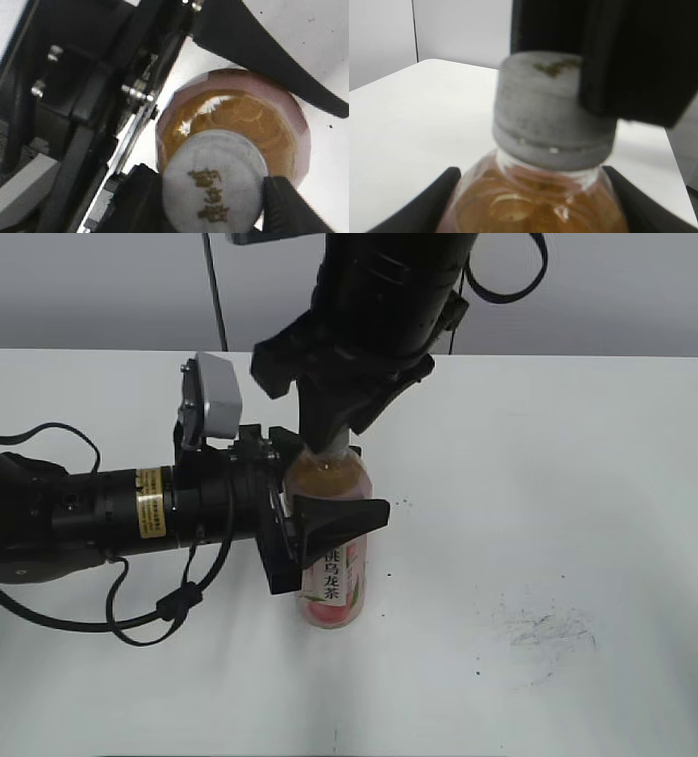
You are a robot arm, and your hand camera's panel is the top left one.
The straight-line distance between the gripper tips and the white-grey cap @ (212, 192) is 1.6 cm.
